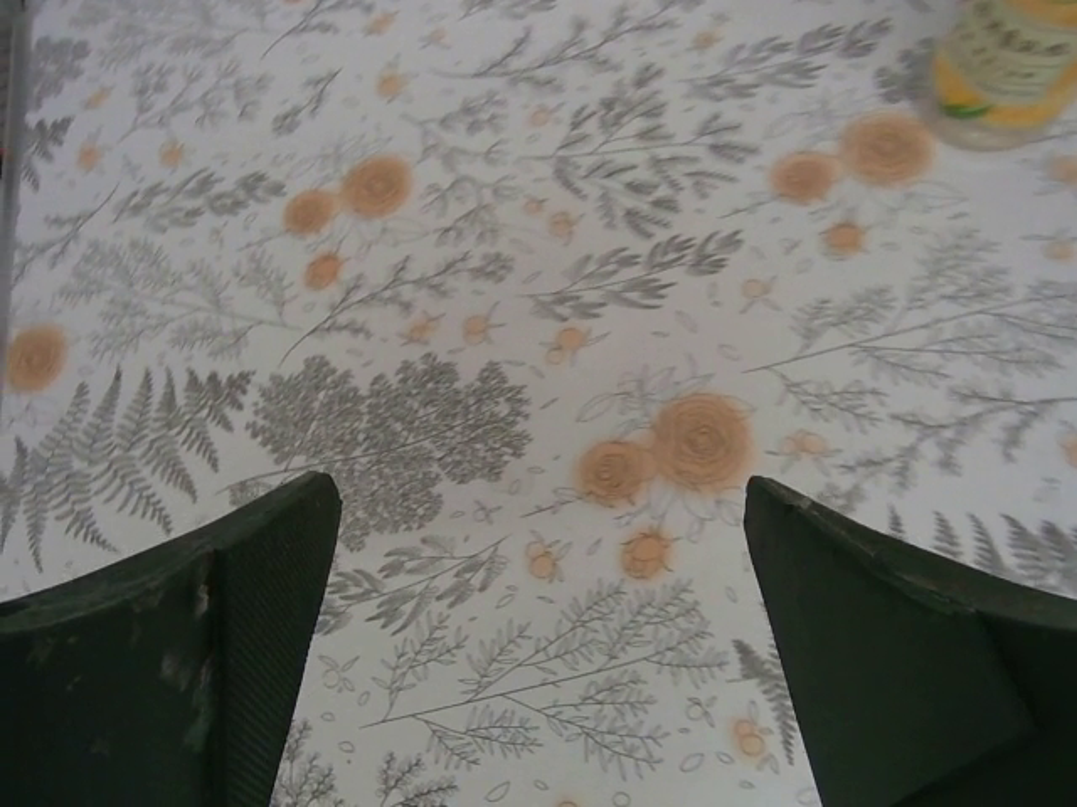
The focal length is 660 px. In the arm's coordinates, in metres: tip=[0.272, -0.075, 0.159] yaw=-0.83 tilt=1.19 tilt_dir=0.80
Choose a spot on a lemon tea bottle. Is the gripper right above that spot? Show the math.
Lemon tea bottle: pixel (1003, 68)
Spot straight below the gripper: (590, 553)
Gap right in the picture ~ 0.181 m
Gap up in the picture ~ 0.189 m
Picture right, in the arm's axes = (cos(yaw), sin(yaw)) = (cos(-0.83), sin(-0.83)) = (0.675, -0.738)
Picture up, in the arm's axes = (-sin(yaw), cos(yaw)) = (0.738, 0.675)
Move = gap right * picture right + gap up * picture up = 0.181 * (0.675, -0.738) + 0.189 * (0.738, 0.675) = (0.262, -0.006) m
Goal = tip + move = (0.272, -0.075) + (0.262, -0.006) = (0.534, -0.081) m
Distance to move = sqrt(0.262**2 + (-0.006)**2) = 0.262 m
Lined up (within 0.02 m)? 0.262 >= 0.02, so no
